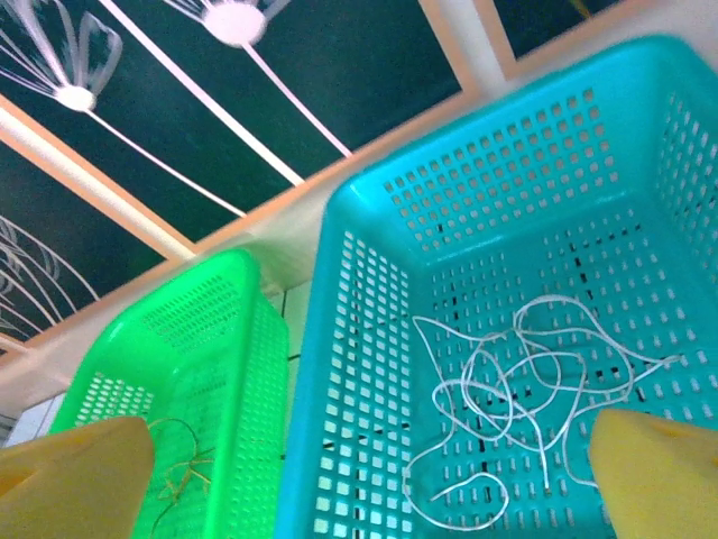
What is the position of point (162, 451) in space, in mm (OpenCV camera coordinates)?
(-212, 192, 475)

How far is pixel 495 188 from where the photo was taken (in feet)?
1.166

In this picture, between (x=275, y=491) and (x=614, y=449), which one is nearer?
(x=614, y=449)

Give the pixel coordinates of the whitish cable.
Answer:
(527, 382)

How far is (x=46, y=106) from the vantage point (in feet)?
1.167

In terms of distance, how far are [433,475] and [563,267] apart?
0.581ft

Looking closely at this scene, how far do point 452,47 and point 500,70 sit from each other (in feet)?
0.139

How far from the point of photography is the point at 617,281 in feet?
0.987

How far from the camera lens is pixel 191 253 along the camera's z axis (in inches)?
18.93

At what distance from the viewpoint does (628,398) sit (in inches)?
10.13

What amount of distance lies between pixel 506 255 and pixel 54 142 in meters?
0.399

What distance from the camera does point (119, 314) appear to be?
513 mm

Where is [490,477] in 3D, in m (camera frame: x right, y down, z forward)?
(0.083, 0.127, 0.275)

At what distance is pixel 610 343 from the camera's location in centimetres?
27.9

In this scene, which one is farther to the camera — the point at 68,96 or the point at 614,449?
the point at 68,96

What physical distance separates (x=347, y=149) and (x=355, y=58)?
0.257 feet

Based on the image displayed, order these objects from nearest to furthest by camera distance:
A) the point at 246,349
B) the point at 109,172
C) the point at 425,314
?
the point at 246,349
the point at 425,314
the point at 109,172

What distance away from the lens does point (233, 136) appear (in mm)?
376
